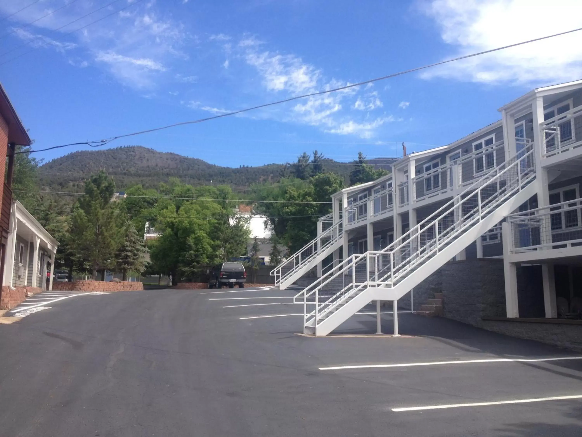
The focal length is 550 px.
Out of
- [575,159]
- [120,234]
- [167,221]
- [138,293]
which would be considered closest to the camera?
[575,159]

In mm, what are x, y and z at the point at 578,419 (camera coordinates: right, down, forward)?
(3867, 2695, 7324)

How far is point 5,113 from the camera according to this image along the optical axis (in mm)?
17078

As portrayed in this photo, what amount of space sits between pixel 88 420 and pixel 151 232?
64.7 metres

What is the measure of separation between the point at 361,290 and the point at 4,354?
9273mm

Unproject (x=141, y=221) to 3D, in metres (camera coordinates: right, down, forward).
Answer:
(-17.46, 0.37, 63.72)

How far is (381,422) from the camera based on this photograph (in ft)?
23.1

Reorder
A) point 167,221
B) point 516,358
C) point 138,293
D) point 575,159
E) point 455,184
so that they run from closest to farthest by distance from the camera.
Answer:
point 516,358 → point 575,159 → point 455,184 → point 138,293 → point 167,221

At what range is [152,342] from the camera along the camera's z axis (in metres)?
12.6

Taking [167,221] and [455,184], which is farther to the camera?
[167,221]

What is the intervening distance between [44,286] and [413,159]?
23164mm

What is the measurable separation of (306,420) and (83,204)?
2887 centimetres

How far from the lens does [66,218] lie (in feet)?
147

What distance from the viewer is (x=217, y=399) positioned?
7.97m

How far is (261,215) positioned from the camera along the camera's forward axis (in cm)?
6269

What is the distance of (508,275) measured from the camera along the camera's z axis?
51.6 ft

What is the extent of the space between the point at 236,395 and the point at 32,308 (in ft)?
42.0

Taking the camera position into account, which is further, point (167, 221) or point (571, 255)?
point (167, 221)

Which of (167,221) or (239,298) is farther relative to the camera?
(167,221)

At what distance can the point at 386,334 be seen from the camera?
15.2 m

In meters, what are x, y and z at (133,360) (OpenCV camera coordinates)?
(-3.04, 2.73, 10.51)

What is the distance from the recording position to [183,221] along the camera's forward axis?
50406 mm

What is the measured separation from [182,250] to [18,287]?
2901cm
